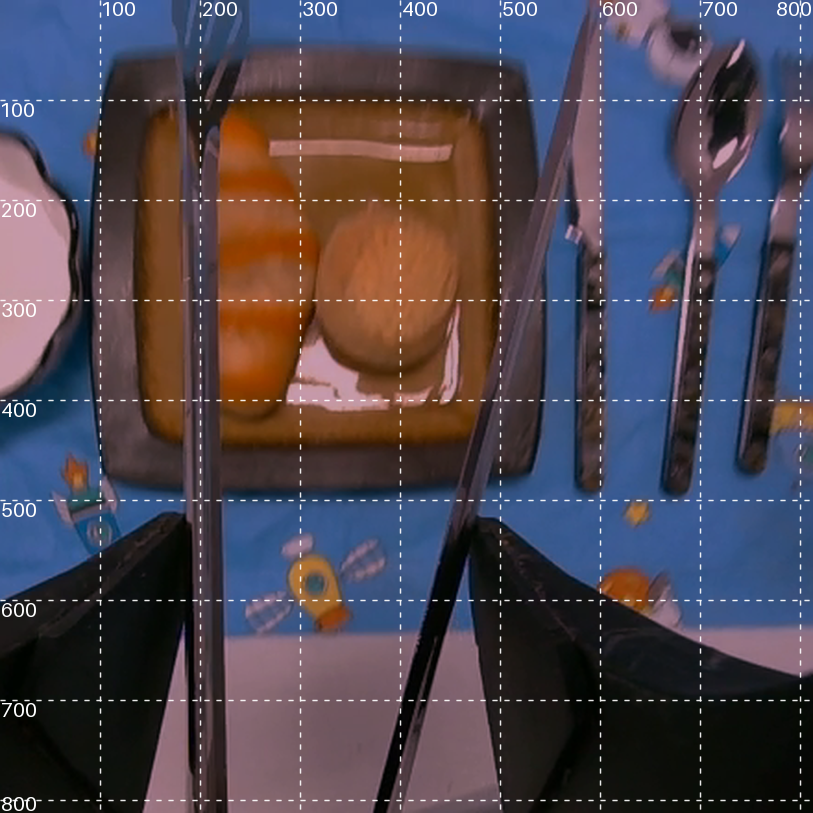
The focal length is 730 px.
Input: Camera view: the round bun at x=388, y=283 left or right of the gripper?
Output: Right.
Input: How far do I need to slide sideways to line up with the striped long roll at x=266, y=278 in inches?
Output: Left by 1.3 inches.
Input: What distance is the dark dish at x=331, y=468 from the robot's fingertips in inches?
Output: 6.9 inches.
